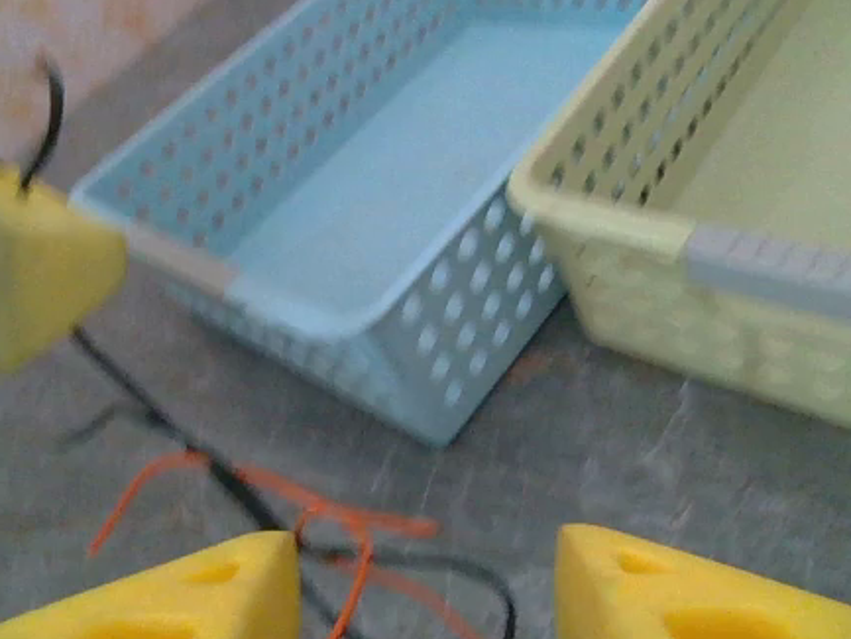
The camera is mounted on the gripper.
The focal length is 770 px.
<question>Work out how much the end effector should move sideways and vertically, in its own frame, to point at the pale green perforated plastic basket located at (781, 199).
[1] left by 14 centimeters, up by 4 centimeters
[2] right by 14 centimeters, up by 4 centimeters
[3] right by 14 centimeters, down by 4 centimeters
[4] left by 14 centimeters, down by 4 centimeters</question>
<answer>3</answer>
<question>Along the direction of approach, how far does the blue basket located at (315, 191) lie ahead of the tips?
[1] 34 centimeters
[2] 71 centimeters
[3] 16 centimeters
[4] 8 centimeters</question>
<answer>1</answer>
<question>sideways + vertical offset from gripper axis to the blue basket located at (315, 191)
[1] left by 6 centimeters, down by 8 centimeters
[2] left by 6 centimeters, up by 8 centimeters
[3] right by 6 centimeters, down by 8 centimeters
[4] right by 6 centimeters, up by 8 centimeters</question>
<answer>1</answer>
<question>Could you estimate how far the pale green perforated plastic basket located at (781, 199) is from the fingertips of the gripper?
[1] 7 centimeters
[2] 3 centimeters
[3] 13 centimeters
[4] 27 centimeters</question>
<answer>4</answer>
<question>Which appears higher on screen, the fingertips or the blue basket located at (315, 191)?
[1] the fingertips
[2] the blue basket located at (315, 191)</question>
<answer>2</answer>
